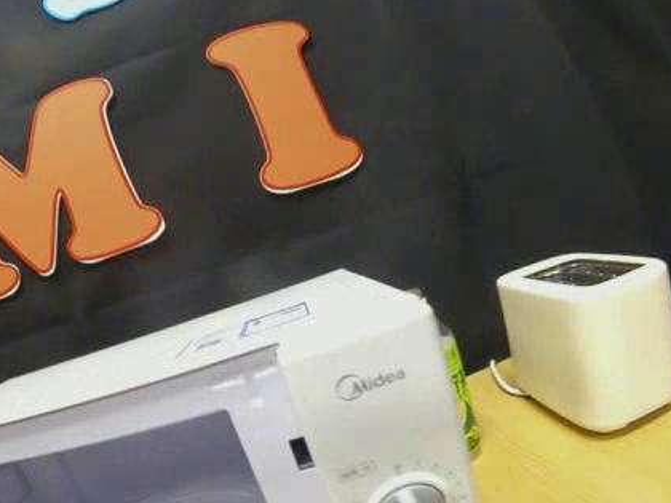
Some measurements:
**Which one is closer up, pixel (40, 217) or pixel (623, 229)? Return JSON.**
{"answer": "pixel (40, 217)"}

**Am I right that pixel (11, 98) is closer to the camera than pixel (579, 400), or not? Return JSON.**
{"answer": false}

**Report the depth value at pixel (273, 411). Give it in millimetres. Return JSON.**
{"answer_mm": 243}

**Is it pixel (275, 152) or pixel (452, 443) that's closer to the camera? Return JSON.**
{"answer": "pixel (452, 443)"}

